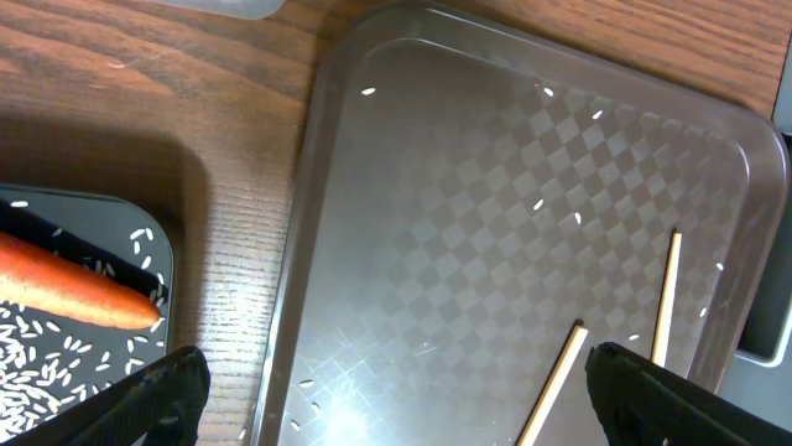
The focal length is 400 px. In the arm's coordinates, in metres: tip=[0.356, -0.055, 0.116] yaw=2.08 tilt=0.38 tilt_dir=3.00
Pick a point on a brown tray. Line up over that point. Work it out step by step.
Brown tray: pixel (510, 162)
Going straight down, the gripper lands at: (342, 252)
Gap right in the picture ≈ 0.093 m
Gap up in the picture ≈ 0.048 m
Picture right, in the arm's axes = (cos(yaw), sin(yaw)) = (cos(2.08), sin(2.08)) = (-0.487, 0.873)
Picture up, in the arm's axes = (-sin(yaw), cos(yaw)) = (-0.873, -0.487)
Move = gap right × picture right + gap up × picture up = 0.093 × (-0.487, 0.873) + 0.048 × (-0.873, -0.487) = (-0.087, 0.058) m
Target = tip + move = (0.356, -0.055) + (-0.087, 0.058) = (0.269, 0.003) m
Length of the move = √((-0.087)² + 0.058²) = 0.105 m
Already lined up (within 0.02 m)? 0.105 ≥ 0.02, so no
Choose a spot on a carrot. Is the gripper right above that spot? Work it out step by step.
Carrot: pixel (45, 283)
Going straight down, the gripper lands at: (342, 252)
Gap right in the picture ≈ -0.126 m
Gap up in the picture ≈ -0.004 m
Picture right, in the arm's axes = (cos(yaw), sin(yaw)) = (cos(2.08), sin(2.08)) = (-0.487, 0.873)
Picture up, in the arm's axes = (-sin(yaw), cos(yaw)) = (-0.873, -0.487)
Move = gap right × picture right + gap up × picture up = -0.126 × (-0.487, 0.873) + (-0.004) × (-0.873, -0.487) = (0.065, -0.108) m
Target = tip + move = (0.356, -0.055) + (0.065, -0.108) = (0.421, -0.163) m
Length of the move = √(0.065² + (-0.108)²) = 0.126 m
Lined up (within 0.02 m)? 0.126 ≥ 0.02, so no
